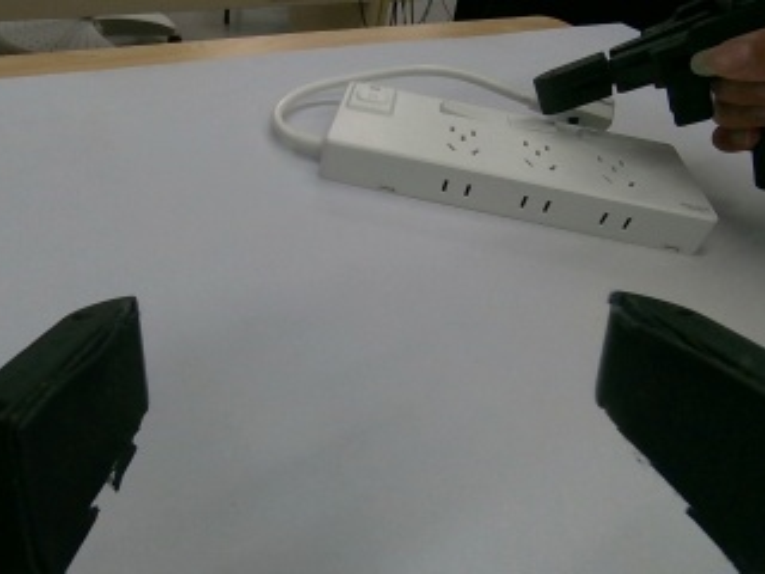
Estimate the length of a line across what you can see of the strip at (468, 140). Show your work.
True size: about 25.6 cm
Edges: (280, 100), (699, 189)
Size in the image = sqrt((699 - 280)^2 + (189 - 100)^2) = 428 px
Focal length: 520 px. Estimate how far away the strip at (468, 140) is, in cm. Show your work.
Distance from the camera = focal length * true size / size in the image = 520 * 25.6 / 428 = 31.1 cm
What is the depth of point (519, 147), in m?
0.306
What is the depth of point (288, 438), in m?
0.181
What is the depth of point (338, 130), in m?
0.296
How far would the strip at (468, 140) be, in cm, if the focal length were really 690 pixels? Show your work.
Distance from the camera = focal length * true size / size in the image = 690 * 25.6 / 428 = 41.3 cm
